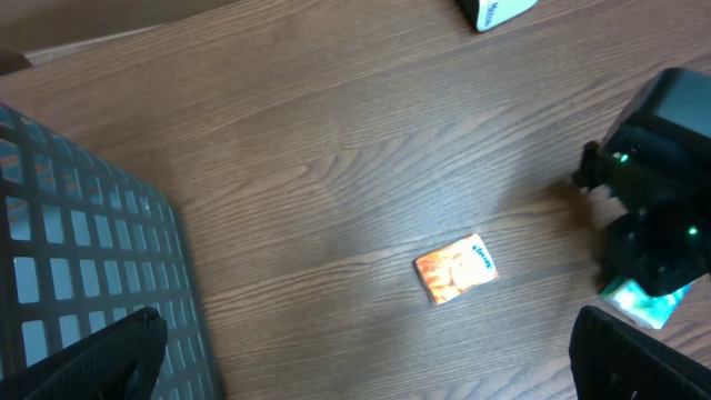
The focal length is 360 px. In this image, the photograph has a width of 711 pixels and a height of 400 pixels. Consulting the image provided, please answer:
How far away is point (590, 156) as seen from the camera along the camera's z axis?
0.331 meters

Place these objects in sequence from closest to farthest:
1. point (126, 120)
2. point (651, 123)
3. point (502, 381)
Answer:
point (651, 123) < point (502, 381) < point (126, 120)

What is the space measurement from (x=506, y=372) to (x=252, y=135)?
0.400 meters

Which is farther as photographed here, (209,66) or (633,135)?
(209,66)

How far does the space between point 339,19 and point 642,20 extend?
1.216 ft

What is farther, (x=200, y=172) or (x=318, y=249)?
(x=200, y=172)

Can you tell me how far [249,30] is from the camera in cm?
48.0

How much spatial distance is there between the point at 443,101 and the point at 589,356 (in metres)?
0.394

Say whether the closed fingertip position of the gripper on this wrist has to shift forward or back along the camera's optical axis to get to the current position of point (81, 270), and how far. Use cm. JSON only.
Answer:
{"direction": "forward", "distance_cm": 14.2}

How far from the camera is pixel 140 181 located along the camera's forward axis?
0.365 metres

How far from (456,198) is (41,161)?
37.0 cm

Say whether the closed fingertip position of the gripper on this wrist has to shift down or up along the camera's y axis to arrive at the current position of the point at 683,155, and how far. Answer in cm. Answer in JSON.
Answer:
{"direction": "up", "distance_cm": 6.2}

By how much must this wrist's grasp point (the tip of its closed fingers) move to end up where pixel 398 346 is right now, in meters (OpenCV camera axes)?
(0.047, 0.126, 0.301)

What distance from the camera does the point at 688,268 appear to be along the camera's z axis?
27.9cm

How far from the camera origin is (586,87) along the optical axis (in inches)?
16.71

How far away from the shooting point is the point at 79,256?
23.9cm

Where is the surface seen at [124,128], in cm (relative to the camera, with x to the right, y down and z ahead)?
(-30.7, -9.6, 47.3)

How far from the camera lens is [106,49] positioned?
497mm

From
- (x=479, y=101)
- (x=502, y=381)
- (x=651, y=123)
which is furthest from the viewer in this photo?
(x=479, y=101)

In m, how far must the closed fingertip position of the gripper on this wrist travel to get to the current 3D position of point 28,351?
0.195

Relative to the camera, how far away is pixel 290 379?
1.317ft

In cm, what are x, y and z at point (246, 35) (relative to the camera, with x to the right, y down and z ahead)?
(-14.8, -22.2, 47.9)

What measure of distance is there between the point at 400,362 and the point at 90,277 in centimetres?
30.1

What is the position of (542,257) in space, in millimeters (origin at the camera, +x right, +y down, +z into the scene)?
(206, 62, 398)

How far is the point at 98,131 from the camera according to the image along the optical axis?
0.476m

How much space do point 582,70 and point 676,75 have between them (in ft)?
0.800

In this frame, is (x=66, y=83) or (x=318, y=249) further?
(x=66, y=83)
